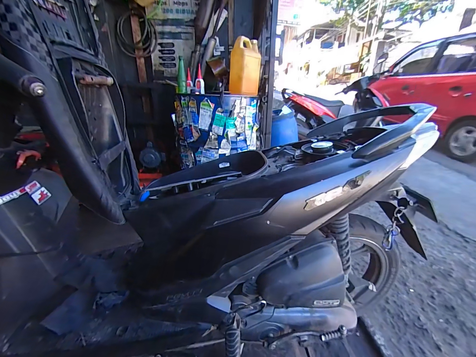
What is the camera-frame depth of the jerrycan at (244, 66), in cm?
127.0
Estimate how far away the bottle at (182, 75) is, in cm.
127.1
